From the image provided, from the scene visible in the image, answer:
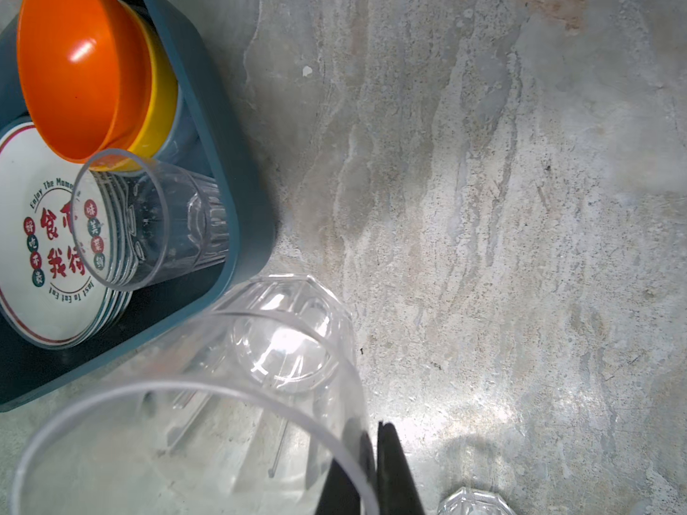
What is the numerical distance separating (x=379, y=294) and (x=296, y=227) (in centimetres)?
8.6

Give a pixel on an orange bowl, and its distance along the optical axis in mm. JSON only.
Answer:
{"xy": [81, 76], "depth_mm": 255}

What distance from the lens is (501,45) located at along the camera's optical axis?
7.98 inches

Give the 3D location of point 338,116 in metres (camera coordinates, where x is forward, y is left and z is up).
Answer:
(0.248, 0.003, 0.103)

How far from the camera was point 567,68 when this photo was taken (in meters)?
0.190

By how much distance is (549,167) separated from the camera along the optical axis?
0.198m

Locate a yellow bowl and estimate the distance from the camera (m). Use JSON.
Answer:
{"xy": [161, 111], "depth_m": 0.236}

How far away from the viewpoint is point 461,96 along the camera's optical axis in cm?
21.5

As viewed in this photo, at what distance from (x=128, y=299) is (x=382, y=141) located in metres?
0.261

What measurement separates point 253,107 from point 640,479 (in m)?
0.379

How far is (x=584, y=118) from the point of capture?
0.189 meters

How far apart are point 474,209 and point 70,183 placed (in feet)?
1.193

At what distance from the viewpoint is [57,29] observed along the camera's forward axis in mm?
241

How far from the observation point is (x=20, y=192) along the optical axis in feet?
1.136

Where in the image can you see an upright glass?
[156,230]

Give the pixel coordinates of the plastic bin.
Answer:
(215, 126)

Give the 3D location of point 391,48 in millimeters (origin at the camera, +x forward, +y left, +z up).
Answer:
(229, -36, 142)

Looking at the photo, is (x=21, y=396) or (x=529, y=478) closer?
(x=529, y=478)

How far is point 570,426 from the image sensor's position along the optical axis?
20.6 cm

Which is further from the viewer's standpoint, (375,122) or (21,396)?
(21,396)

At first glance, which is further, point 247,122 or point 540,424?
point 247,122
